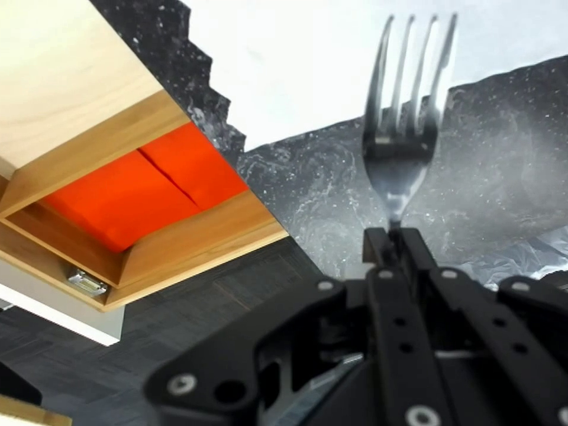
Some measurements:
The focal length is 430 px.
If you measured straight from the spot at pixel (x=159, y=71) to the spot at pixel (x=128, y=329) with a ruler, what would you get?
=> 221.3 cm
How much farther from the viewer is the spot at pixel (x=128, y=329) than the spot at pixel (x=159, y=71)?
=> 199.3 cm
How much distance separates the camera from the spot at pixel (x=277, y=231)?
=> 45.6 cm
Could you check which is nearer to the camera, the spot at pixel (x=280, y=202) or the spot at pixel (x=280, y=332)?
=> the spot at pixel (x=280, y=332)
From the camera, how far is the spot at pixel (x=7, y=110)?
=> 41.6 cm
